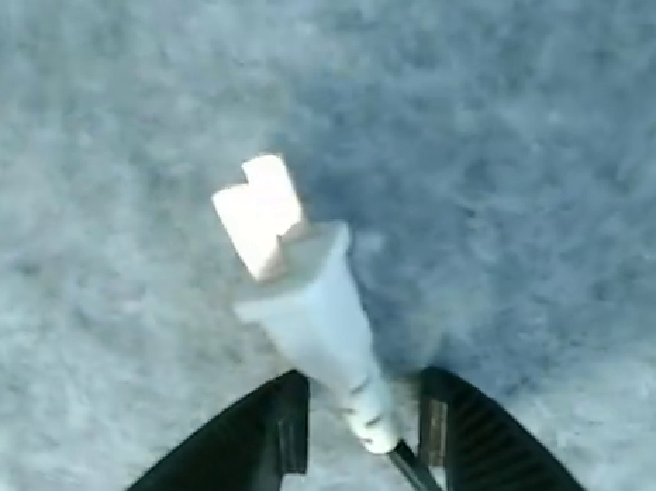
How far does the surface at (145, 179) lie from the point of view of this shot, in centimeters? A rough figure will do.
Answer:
11cm.
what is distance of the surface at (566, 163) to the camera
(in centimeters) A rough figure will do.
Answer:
11cm.
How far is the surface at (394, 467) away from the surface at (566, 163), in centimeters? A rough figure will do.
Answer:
8cm.
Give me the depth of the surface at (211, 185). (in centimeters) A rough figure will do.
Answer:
11cm.
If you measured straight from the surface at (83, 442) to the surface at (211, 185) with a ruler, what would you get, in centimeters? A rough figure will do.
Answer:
7cm.
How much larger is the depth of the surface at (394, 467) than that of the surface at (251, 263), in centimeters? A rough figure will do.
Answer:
3cm.
